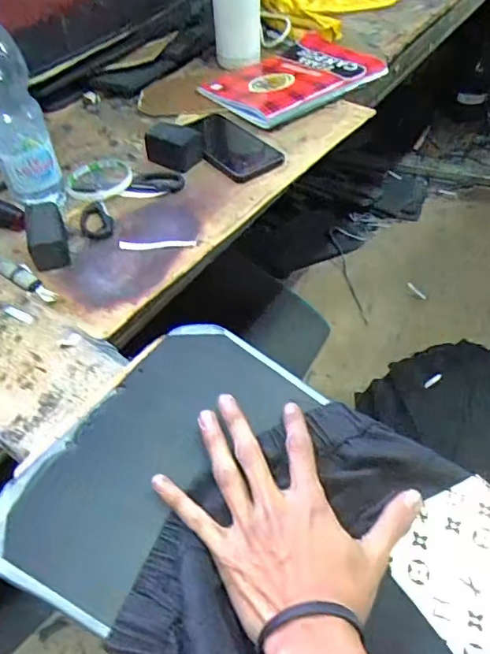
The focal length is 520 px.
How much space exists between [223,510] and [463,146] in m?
1.91

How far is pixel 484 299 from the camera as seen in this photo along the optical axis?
4.974 ft

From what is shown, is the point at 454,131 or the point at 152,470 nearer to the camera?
the point at 152,470

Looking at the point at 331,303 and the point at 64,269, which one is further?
the point at 331,303

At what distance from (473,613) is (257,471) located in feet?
0.57

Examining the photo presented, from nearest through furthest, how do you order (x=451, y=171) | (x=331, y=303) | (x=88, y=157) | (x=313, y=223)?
(x=88, y=157)
(x=331, y=303)
(x=313, y=223)
(x=451, y=171)

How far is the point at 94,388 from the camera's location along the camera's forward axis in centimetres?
46.3

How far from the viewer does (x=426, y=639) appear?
34.5cm

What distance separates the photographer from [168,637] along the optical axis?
324 millimetres

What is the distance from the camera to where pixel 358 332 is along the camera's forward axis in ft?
4.80

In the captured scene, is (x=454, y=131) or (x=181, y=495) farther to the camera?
(x=454, y=131)

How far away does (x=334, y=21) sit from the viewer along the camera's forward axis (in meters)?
0.90

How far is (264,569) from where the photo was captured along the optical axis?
33.5 centimetres

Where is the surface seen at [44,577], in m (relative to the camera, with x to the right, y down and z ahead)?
(-0.139, 0.174, 0.361)

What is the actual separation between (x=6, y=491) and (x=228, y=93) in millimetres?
631

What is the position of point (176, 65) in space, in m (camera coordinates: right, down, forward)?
(-0.114, -0.437, 0.867)

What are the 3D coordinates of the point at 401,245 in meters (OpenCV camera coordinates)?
(0.512, -0.267, 1.702)

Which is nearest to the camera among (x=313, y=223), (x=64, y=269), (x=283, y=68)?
(x=64, y=269)

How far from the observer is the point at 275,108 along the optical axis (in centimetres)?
71.9

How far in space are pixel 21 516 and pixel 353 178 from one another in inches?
61.62

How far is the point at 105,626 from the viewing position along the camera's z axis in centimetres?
34.5

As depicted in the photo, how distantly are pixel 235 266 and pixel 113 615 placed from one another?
1089 mm

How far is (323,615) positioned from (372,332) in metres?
1.21
